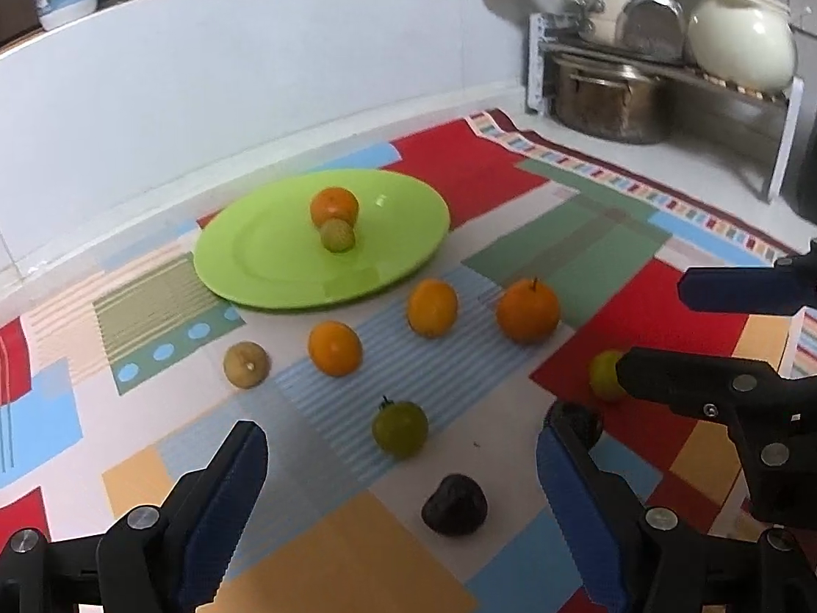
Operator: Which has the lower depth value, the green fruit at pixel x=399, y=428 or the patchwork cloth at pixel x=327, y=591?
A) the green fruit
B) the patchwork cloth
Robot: B
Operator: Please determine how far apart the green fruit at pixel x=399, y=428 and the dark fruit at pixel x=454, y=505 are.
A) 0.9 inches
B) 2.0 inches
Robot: B
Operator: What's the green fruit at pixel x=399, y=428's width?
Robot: 1.1 inches
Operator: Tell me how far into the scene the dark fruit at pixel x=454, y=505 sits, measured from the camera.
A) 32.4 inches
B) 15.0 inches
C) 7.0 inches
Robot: C
